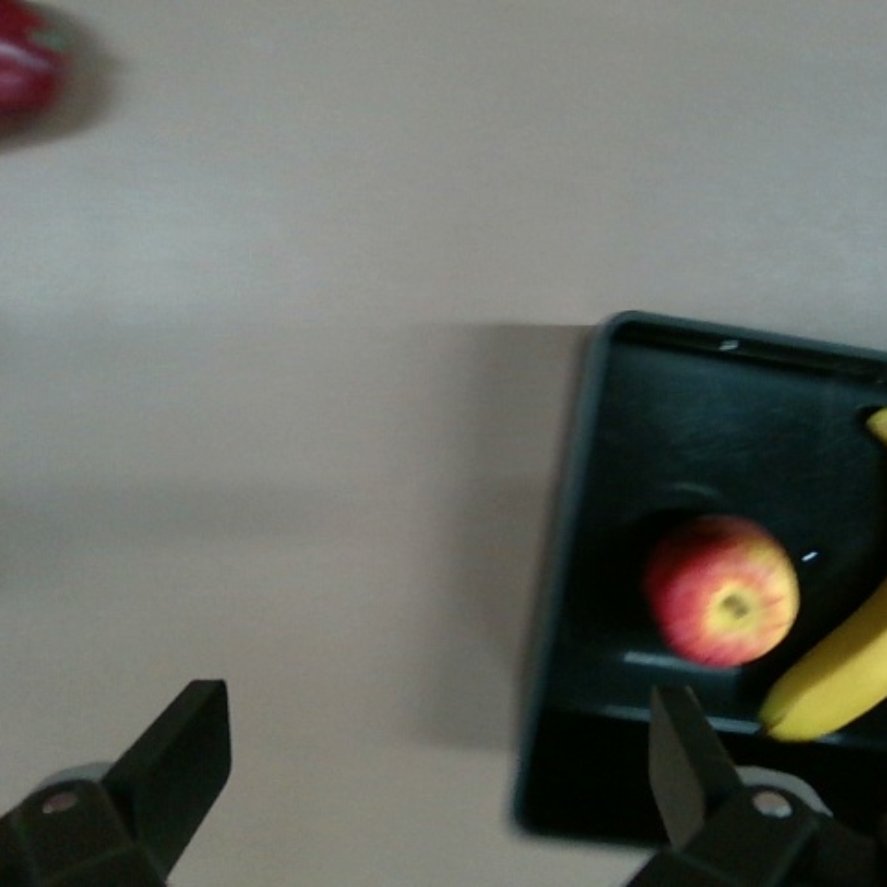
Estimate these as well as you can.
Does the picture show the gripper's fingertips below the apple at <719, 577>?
Yes.
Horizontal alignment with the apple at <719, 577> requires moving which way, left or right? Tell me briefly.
Right!
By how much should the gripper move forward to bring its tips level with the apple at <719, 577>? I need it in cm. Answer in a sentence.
It's 17.3 centimetres.
